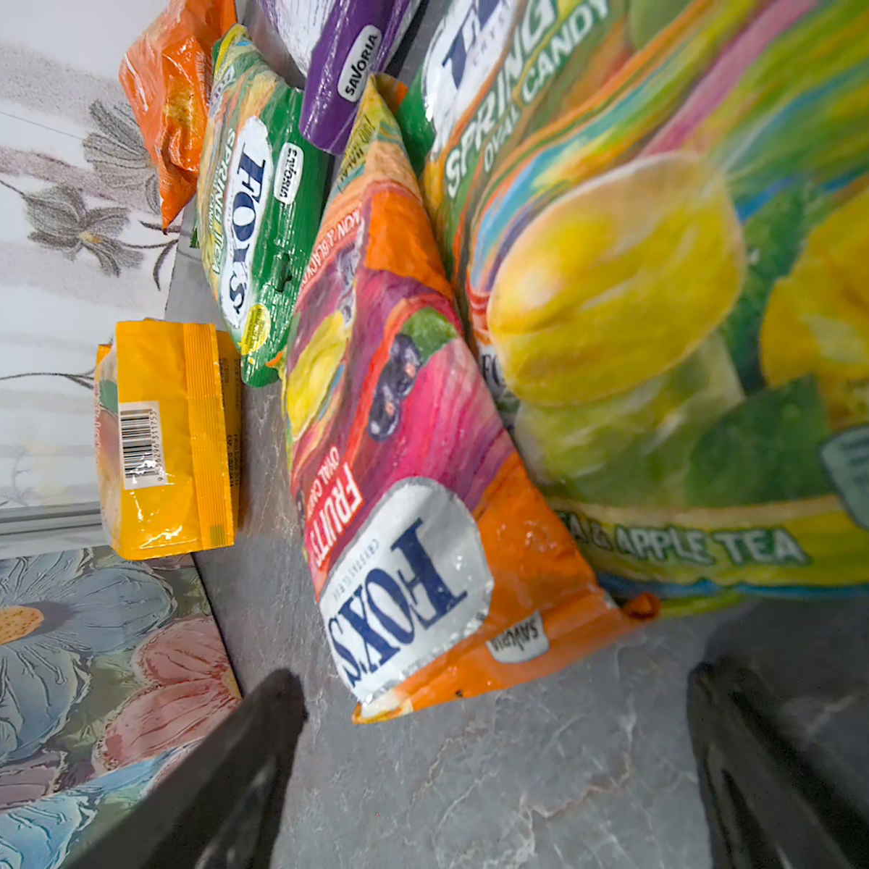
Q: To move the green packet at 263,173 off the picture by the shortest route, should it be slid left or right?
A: Left.
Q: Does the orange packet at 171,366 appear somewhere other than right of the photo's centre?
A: Yes.
